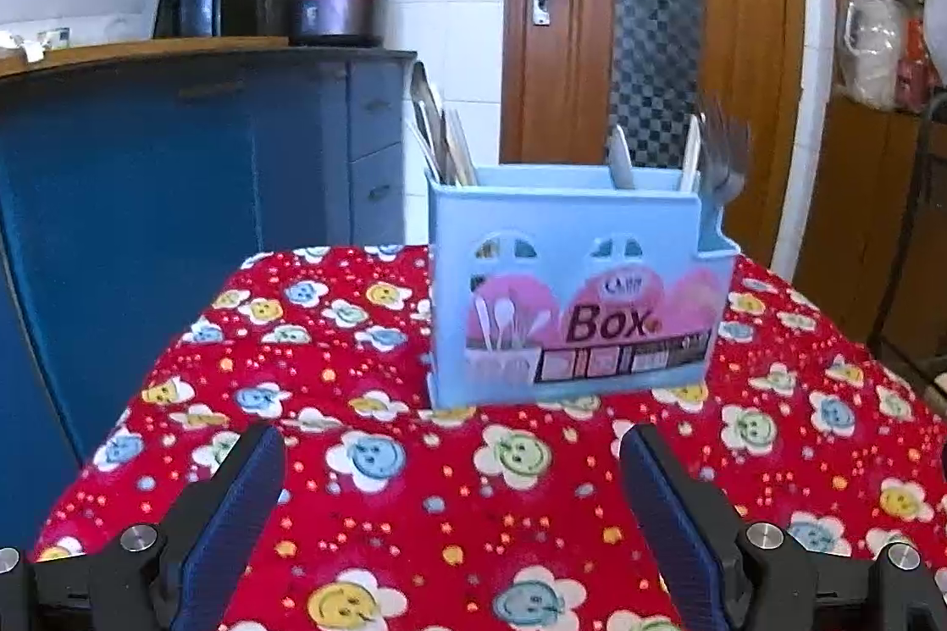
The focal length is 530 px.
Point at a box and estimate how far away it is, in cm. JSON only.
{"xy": [568, 285], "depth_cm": 27.3}
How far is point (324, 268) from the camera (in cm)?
49.7
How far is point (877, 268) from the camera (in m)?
0.848
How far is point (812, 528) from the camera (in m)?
0.202
